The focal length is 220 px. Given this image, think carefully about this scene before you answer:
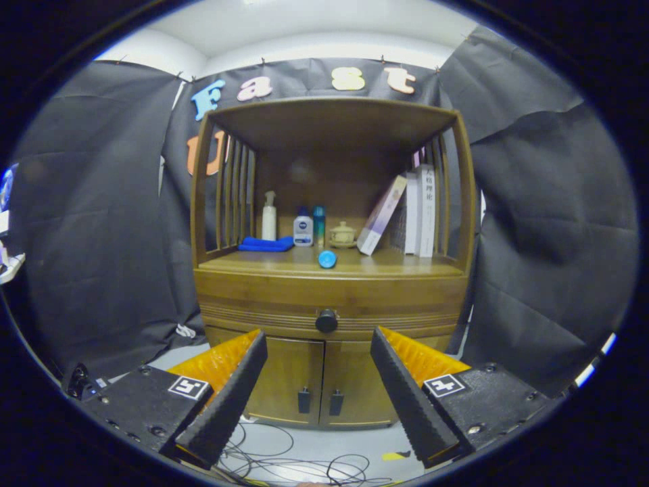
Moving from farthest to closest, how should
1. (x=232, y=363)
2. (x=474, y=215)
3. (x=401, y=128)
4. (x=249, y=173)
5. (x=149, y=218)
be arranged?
(x=149, y=218) → (x=249, y=173) → (x=401, y=128) → (x=474, y=215) → (x=232, y=363)

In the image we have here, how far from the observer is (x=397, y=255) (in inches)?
21.14

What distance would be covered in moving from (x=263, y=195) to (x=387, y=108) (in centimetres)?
49.2

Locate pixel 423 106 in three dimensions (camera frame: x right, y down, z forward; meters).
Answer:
(0.217, -0.342, 0.340)

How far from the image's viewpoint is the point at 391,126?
455mm

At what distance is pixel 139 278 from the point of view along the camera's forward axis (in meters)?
0.806

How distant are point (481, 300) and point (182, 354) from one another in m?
1.553

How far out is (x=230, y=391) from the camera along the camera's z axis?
0.067 m

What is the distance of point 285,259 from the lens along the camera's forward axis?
1.591 feet

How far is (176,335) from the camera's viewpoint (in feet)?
3.020

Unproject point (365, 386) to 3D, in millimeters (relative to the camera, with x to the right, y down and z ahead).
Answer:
(92, 357, 367)

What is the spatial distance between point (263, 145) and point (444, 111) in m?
0.523

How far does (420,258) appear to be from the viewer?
49.0cm

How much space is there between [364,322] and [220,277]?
28.4 cm

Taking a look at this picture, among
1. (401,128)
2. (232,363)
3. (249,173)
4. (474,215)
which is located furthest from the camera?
(249,173)

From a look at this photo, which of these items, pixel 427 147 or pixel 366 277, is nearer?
pixel 366 277

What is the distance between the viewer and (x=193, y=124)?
98.8 centimetres

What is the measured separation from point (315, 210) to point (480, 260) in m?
0.829

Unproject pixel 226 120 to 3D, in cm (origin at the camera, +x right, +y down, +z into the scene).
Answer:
(-23.4, -34.1, 40.1)

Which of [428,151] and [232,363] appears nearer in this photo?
[232,363]

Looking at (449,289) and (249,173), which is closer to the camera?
(449,289)

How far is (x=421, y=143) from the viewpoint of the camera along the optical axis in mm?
540

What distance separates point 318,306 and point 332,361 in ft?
0.453
